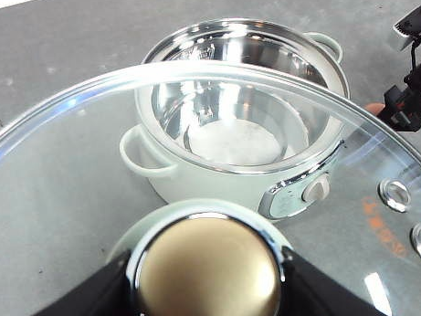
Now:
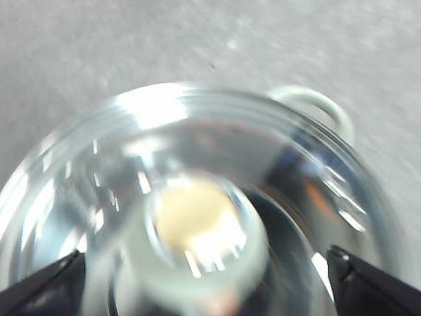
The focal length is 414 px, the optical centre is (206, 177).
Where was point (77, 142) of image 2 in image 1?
[194, 29]
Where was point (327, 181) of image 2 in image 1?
[323, 75]
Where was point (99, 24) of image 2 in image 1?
[211, 6]
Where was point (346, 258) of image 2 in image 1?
on the gripper
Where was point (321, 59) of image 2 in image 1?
[353, 49]
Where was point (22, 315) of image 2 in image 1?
on the gripper
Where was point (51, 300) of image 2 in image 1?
on the gripper
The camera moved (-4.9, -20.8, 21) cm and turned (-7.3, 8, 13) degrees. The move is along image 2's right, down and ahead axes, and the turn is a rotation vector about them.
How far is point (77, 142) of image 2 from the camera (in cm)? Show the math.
Same point in image 1: (194, 29)
Lens distortion: small
Corrected for the turn = (194, 29) rotated by (7.3, -8, -13) degrees = (92, -23)
Disparity in y = -23 - 142 = -165 px
Pixels from centre = -23 - 177 = -200 px
Depth = (focal length * move down - pixels from centre * move ahead) / disparity = (414 * (-20.8) - (-200) * 21) / (-165) = (-8611.2 - (-4200)) / (-165) = -4411.2 / (-165) = 26.7 cm
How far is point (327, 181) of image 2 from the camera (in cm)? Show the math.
Same point in image 1: (323, 75)
Lens distortion: small
Corrected for the turn = (323, 75) rotated by (7.3, -8, -13) degrees = (235, 3)
Disparity in y = 3 - 181 = -178 px
Pixels from centre = 3 - 177 = -174 px
Depth = (focal length * move down - pixels from centre * move ahead) / disparity = (414 * (-20.8) - (-174) * 21) / (-178) = (-8611.2 - (-3654)) / (-178) = -4957.2 / (-178) = 27.8 cm
